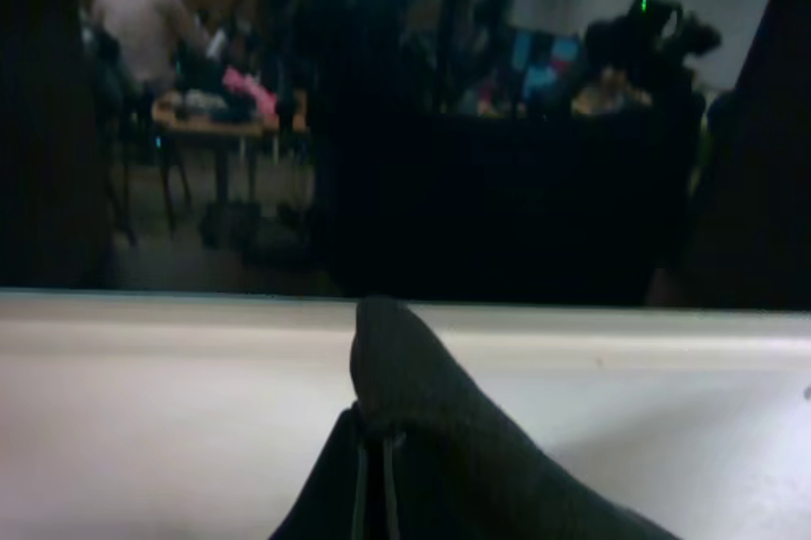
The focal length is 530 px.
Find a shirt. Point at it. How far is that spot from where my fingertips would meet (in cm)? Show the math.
Where the fingertips would meet: at (377, 436), depth ~ 9.5 cm
Shirt: at (141, 13), depth ~ 39.8 cm
Forward = object depth - fingertip depth = 39.8 - 9.5 = 30.3 cm
Right of the fingertips ~ -18.3 cm
Down from the fingertips ~ -21.4 cm
Distance = sqrt(forward**2 + right**2 + down**2) = sqrt(30.3**2 + (-18.3)**2 + (-21.4)**2) = 41.4 cm
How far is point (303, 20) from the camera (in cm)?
40.7
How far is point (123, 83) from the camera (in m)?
0.419
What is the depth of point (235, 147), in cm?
44.8
